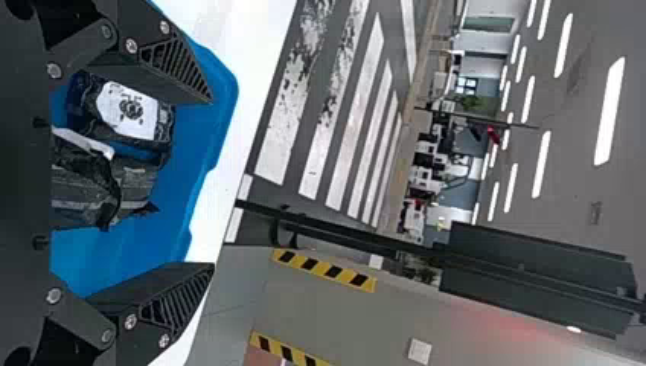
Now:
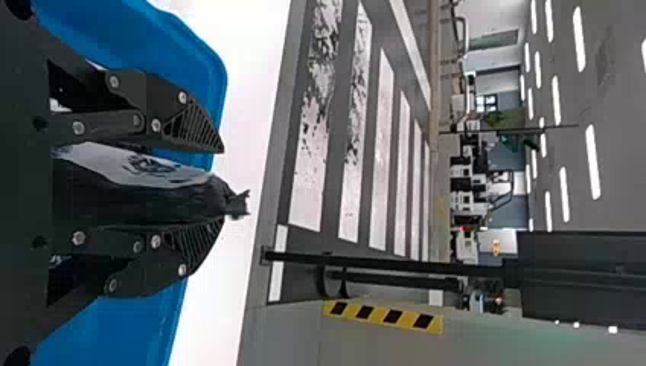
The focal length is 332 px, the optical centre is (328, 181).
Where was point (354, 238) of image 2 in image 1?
[312, 195]
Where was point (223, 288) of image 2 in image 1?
[203, 244]
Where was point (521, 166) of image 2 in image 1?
[482, 154]
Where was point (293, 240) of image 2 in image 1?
[255, 189]
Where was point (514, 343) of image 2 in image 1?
[429, 309]
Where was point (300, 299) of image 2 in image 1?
[254, 243]
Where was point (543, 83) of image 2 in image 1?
[521, 79]
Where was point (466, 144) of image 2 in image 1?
[438, 122]
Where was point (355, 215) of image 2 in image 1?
[318, 175]
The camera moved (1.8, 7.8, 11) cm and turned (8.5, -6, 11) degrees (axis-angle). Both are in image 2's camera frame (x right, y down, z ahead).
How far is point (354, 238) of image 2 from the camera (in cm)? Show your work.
Match in image 1: (312, 195)
Lens distortion: small
Without the rotation = (312, 195) rotated by (-8.5, 6, -11) degrees = (354, 244)
Disparity in y = 244 − 238 = 6 px, too small to triangulate
Depth by eye ≈ 289.0 cm
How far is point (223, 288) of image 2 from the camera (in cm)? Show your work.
Match in image 1: (203, 244)
Lens distortion: small
Without the rotation = (203, 244) rotated by (-8.5, 6, -11) degrees = (256, 314)
Disparity in x = 256 − 223 = 33 px
Pixels from centre = 256 − 328 = -72 px
Depth = (focal length × move right − pixels from centre × move ahead) / disparity = (332 × 1.8 − (-72) × 11) / 33 = (597.6 − (-792)) / 33 = 1389.6 / 33 = 42.1 cm
